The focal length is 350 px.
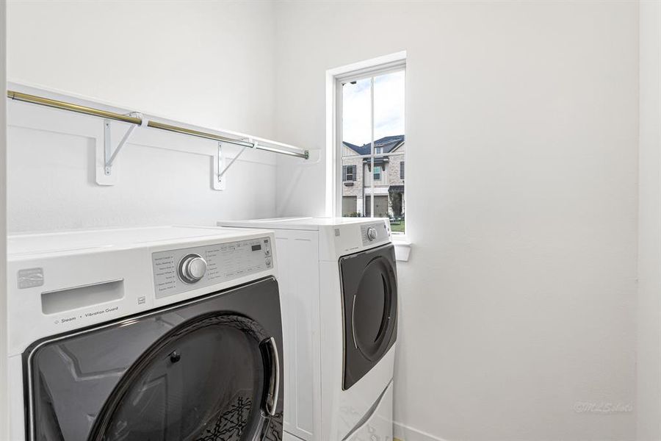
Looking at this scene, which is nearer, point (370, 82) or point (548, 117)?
point (548, 117)

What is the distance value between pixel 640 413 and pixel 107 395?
5.77 feet

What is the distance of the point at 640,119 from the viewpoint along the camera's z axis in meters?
1.33

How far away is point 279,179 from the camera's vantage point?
7.50ft

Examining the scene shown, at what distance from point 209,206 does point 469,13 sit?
5.15 ft

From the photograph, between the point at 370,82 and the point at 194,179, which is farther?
the point at 370,82

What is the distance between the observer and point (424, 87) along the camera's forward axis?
1785mm

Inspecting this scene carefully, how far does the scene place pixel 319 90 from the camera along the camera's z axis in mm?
2121

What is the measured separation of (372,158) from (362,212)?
0.33m

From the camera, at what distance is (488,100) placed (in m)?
1.63

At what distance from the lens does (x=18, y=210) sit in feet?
3.77

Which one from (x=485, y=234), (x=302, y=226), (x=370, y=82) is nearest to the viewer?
(x=302, y=226)

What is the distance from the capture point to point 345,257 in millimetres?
1335

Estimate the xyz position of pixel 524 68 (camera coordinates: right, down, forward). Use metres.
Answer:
(0.85, -0.67, 1.55)

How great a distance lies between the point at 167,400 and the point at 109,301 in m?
0.26

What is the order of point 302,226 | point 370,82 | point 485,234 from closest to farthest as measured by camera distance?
point 302,226 < point 485,234 < point 370,82

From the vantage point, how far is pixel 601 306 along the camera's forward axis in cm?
143

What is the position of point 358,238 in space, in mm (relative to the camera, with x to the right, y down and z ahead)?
(111, 73, 1426)

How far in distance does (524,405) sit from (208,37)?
7.64 feet

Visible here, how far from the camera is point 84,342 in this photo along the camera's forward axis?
0.61 metres

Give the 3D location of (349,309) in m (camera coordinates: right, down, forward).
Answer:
(0.07, 0.33, 1.33)

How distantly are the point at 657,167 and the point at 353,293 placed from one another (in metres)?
1.07
